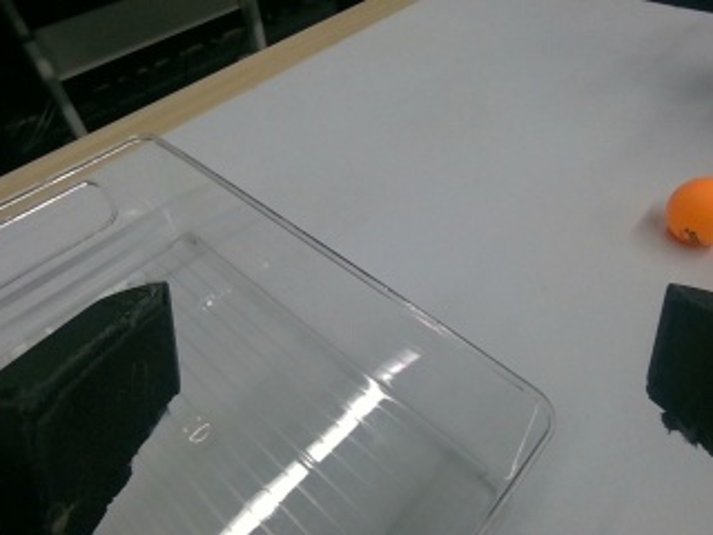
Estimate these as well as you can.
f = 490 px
Looking from the camera, how much further away is the surface at (362, 52) than the surface at (232, 413)? (in inches) -> 10.4 in.
what depth is the surface at (268, 174) at
(in inches) -> 14.8 in.
How far off is the surface at (689, 241) from whoever took this picture? (in inches) -> 11.6 in.
The surface at (275, 270) from the surface at (386, 270), distance? (in inches) -> 2.8 in.
